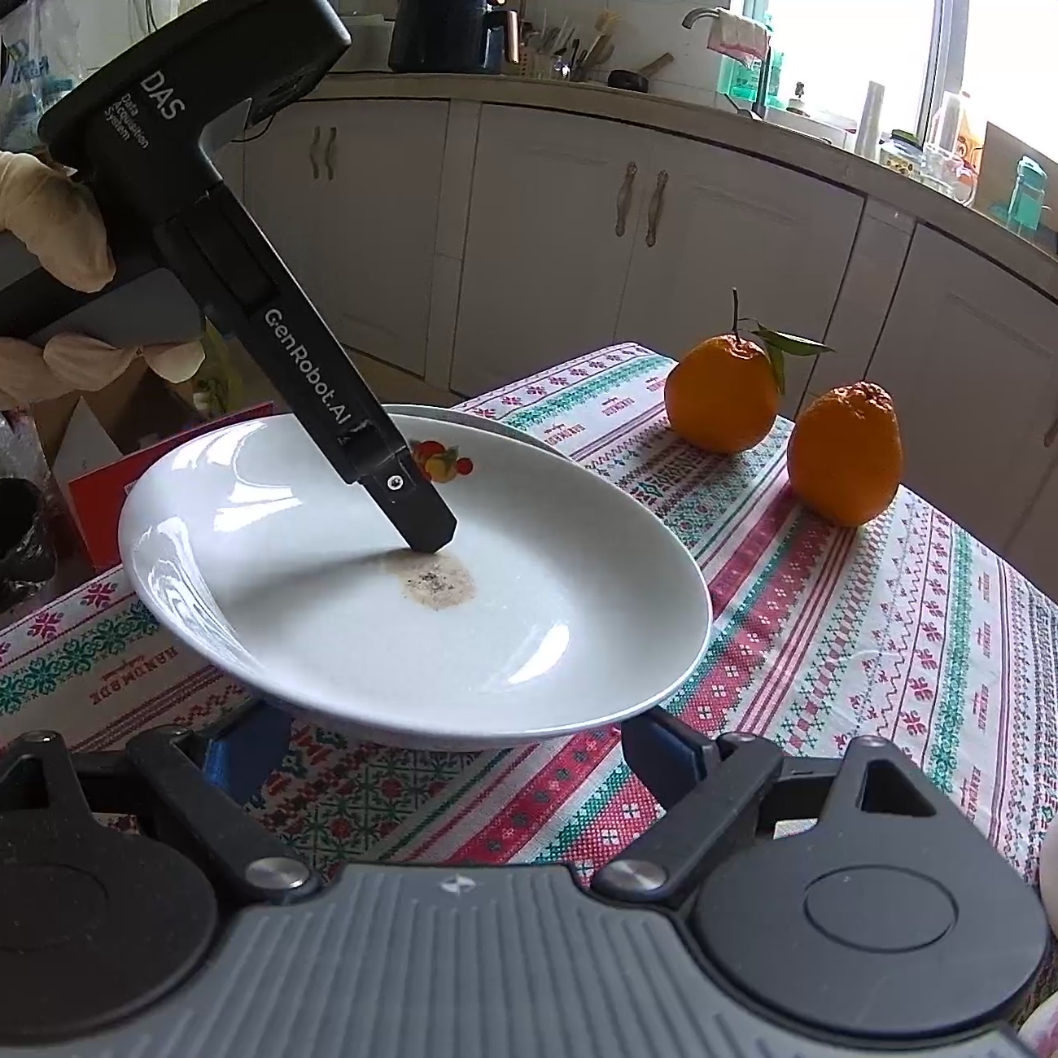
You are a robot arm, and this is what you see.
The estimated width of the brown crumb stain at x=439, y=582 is 0.9 inches.
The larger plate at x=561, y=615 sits 6.5 inches from the camera.
